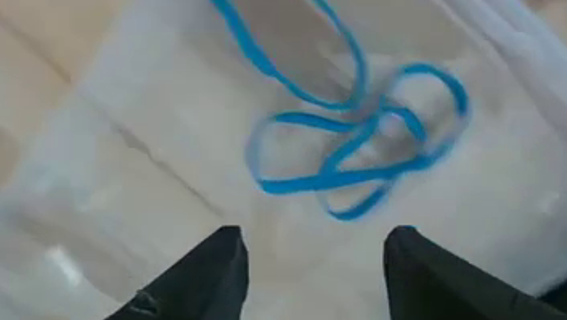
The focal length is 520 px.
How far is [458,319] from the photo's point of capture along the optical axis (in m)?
0.07

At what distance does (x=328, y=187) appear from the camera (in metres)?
0.23

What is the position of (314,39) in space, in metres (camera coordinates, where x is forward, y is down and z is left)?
(0.202, -0.046, -0.012)

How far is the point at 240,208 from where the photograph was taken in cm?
24.1

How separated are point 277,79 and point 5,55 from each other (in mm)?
119

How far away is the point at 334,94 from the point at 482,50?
0.06 meters

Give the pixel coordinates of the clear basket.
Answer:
(293, 182)

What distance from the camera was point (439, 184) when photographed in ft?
0.72

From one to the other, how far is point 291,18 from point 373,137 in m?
0.06

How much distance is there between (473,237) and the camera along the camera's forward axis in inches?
9.06

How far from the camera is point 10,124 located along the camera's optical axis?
239 mm

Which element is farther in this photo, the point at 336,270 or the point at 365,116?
the point at 336,270

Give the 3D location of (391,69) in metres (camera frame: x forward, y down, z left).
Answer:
(0.203, -0.035, -0.041)

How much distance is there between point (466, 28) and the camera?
0.631 feet

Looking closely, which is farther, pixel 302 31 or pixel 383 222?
pixel 383 222

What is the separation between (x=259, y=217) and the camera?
24.2cm

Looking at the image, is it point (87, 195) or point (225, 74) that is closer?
point (225, 74)
